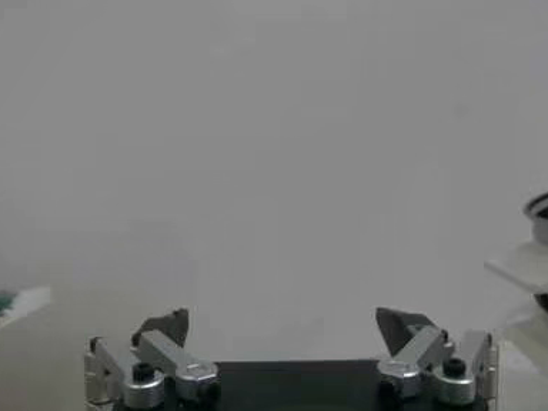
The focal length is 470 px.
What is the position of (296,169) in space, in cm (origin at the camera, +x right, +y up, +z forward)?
(3.0, 5.1, 66.7)

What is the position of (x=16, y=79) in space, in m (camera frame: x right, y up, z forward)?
(-0.386, 0.189, 0.688)

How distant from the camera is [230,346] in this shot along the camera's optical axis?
70.2cm

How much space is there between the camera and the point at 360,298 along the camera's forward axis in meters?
0.680

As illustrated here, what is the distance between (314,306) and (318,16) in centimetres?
40.5

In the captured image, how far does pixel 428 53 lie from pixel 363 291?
0.339m

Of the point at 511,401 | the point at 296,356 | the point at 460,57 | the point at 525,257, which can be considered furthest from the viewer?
the point at 296,356

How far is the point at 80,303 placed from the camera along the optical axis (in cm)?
71.4

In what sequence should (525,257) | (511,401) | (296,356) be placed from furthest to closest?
1. (296,356)
2. (511,401)
3. (525,257)

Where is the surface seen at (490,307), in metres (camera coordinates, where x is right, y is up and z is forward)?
(0.303, -0.143, 0.670)

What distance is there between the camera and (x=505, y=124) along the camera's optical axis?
2.105 feet

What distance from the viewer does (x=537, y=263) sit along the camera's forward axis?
329mm

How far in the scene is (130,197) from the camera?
2.266 feet

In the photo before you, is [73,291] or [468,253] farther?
[73,291]

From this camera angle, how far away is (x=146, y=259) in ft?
2.291

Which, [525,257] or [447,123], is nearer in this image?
[525,257]

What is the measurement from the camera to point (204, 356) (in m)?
0.707

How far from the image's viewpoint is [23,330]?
72.7 cm

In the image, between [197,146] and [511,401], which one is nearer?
[511,401]

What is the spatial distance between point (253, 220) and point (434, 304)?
0.931 feet

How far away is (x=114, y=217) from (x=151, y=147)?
0.393ft

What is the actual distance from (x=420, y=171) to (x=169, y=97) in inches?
14.48

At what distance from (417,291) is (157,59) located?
496 mm
